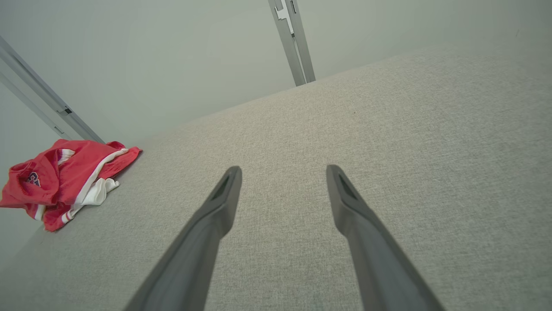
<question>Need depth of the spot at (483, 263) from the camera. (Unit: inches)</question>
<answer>5.7 inches</answer>
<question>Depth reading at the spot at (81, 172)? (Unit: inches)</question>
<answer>15.8 inches</answer>
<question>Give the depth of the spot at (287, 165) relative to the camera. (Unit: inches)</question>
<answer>10.8 inches</answer>
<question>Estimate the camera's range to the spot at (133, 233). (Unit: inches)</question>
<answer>11.5 inches</answer>
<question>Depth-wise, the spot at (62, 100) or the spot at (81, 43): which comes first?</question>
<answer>the spot at (81, 43)</answer>
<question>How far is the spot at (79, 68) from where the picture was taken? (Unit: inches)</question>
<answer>31.3 inches</answer>
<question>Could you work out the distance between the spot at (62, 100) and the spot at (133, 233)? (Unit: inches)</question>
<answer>39.7 inches</answer>
